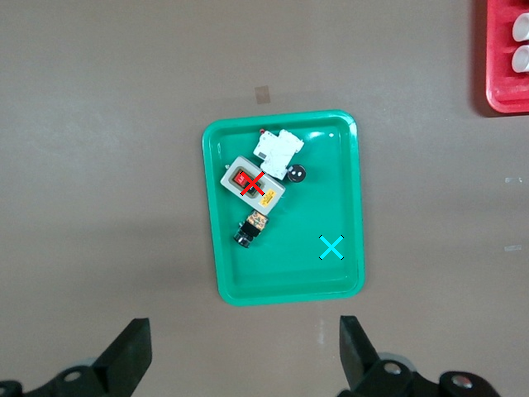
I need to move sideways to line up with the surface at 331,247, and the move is 5.0 inches to the right.
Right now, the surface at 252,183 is 14.8 inches from the gripper tips.
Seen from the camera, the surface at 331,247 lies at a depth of 23.3 inches.
